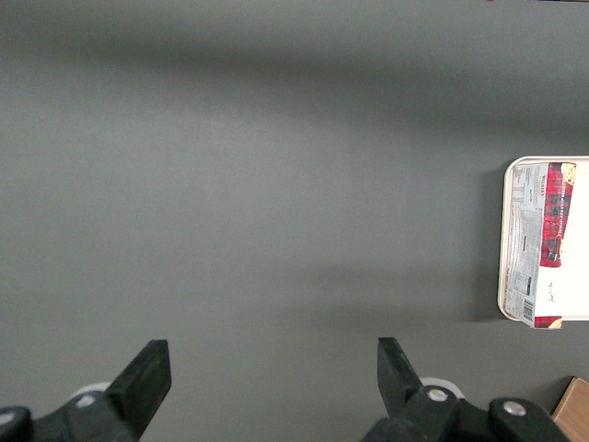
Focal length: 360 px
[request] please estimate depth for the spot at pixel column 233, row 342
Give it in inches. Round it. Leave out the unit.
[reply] 23
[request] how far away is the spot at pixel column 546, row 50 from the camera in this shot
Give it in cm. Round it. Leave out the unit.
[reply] 54
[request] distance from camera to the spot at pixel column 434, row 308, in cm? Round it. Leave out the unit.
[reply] 59
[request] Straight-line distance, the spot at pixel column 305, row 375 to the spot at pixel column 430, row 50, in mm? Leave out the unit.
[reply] 553
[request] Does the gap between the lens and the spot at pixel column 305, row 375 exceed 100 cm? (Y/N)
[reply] N
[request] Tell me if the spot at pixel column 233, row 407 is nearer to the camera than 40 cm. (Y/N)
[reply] N
